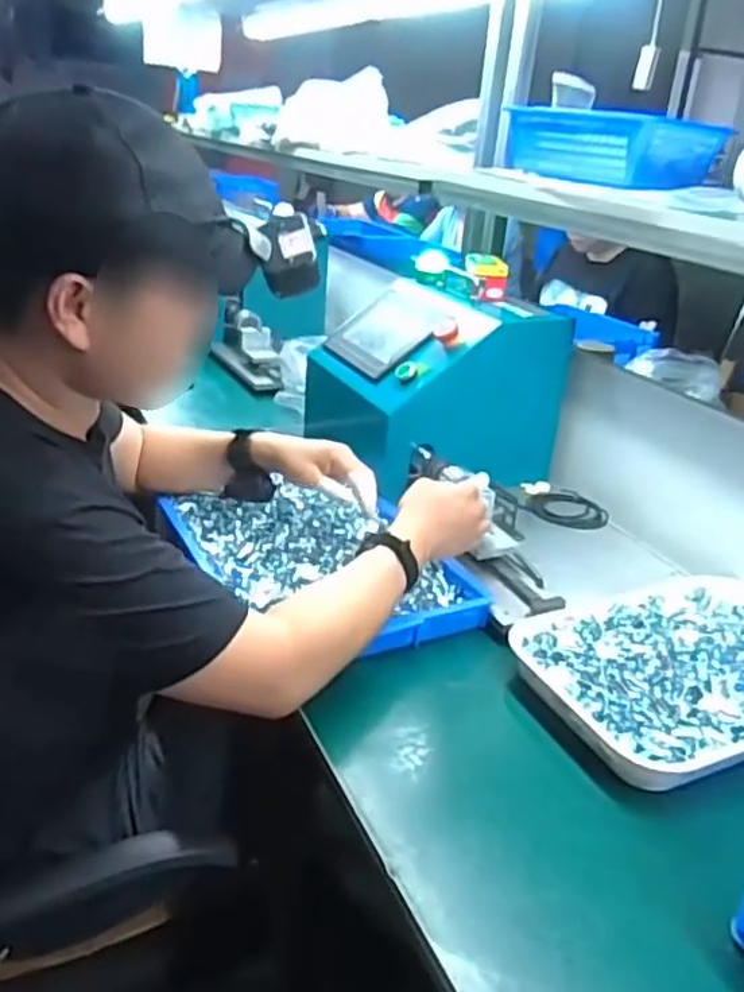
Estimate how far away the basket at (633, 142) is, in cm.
119.6
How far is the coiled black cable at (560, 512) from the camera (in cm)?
115.5
